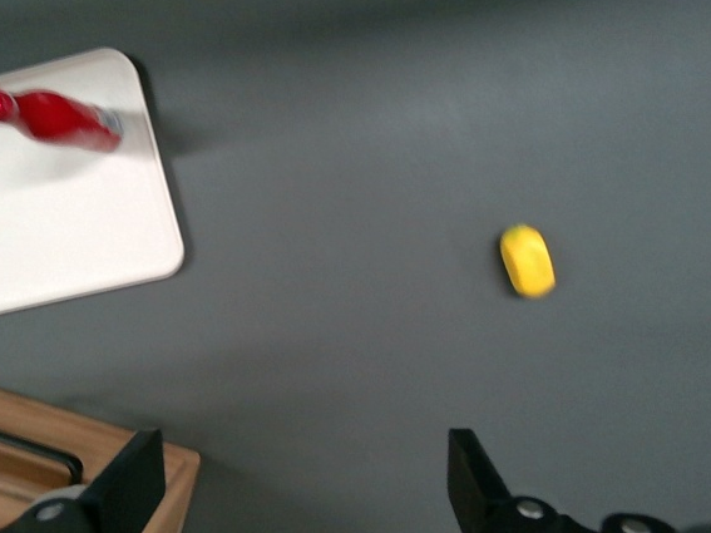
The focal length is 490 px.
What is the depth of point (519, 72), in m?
0.543
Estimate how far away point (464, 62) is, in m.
0.544
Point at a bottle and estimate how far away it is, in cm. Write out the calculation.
Position in the image: (44, 116)
Endpoints: (38, 139), (50, 91)
Apparent size = √((50 - 38)² + (139 - 91)²) = 49 px
True size ≈ 4.4 cm
Distance from the camera = focal length · true size / apparent size = 490 · 4.4 / 49 = 44.0 cm
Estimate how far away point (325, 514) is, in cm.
63.6
